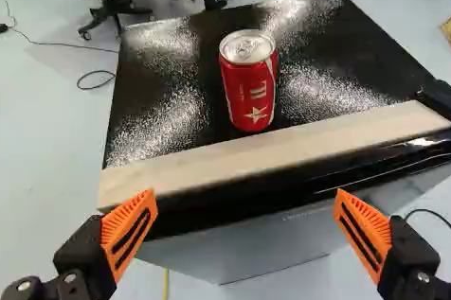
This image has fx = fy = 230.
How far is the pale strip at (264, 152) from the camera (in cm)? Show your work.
Physical span ≈ 43.0 cm
Opposite edges: (98, 190), (438, 114)
Span in the image = √((438 - 98)² + (190 - 114)²) = 348 px
Depth = focal length · physical span / span in the image = 230 · 43.0 / 348 = 28.4 cm
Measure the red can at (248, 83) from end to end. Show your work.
Physical span ≈ 11.4 cm
Opposite edges: (248, 29), (248, 131)
Span in the image = 131 - 29 = 102 px
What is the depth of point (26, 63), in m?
1.777
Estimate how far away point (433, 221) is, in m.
0.987
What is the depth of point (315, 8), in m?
0.464
